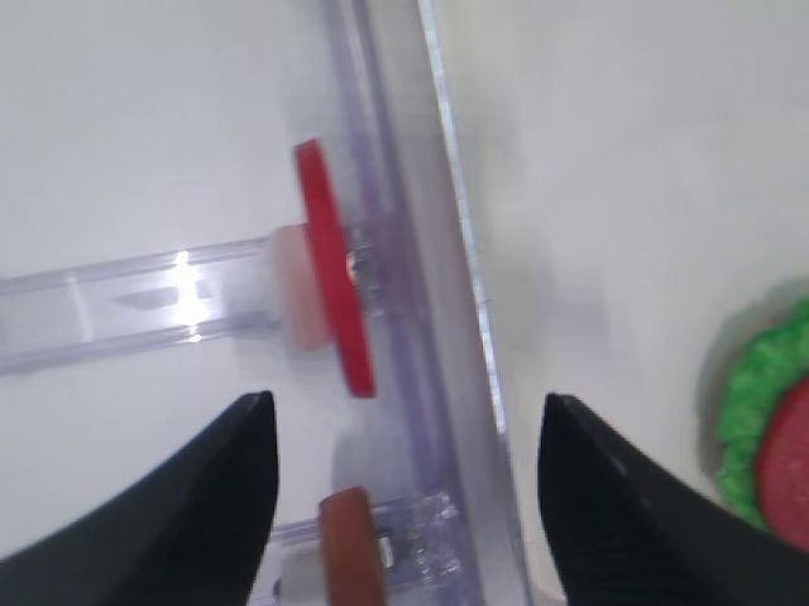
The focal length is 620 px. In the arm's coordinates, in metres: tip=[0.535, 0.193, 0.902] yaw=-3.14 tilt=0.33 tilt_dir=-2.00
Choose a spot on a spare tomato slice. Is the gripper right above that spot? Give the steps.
Spare tomato slice: at (334, 303)
Spot straight below the gripper: (382, 363)
Error right in the picture ≈ -0.013 m
Error up in the picture ≈ 0.018 m
Picture right, in the arm's axes = (cos(yaw), sin(yaw)) = (cos(-3.14), sin(-3.14)) = (-1.000, -0.002)
Picture up, in the arm's axes = (-sin(yaw), cos(yaw)) = (0.002, -1.000)
Move = error right × picture right + error up × picture up = -0.013 × (-1.000, -0.002) + 0.018 × (0.002, -1.000) = (0.013, -0.018) m
Target = tip + move = (0.535, 0.193) + (0.013, -0.018) = (0.548, 0.175) m
Distance to move = √(0.013² + (-0.018)²) = 0.022 m
Lined up (within 0.02 m)? 0.022 ≥ 0.02, so no
